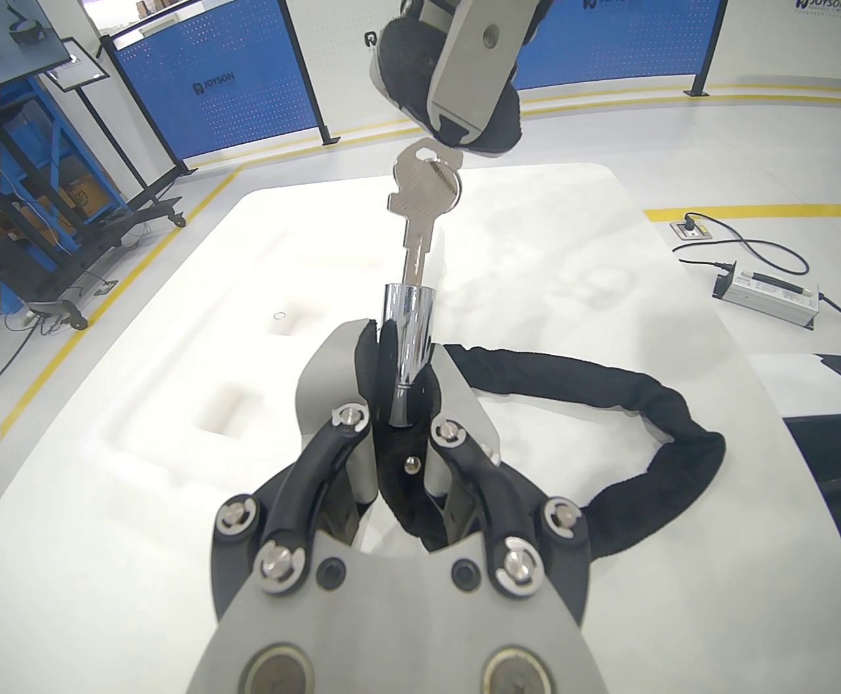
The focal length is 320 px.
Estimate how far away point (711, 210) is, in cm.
126.5
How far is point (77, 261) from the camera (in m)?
1.718
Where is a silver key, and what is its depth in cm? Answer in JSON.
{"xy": [428, 184], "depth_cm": 10.6}
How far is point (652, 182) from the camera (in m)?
1.477
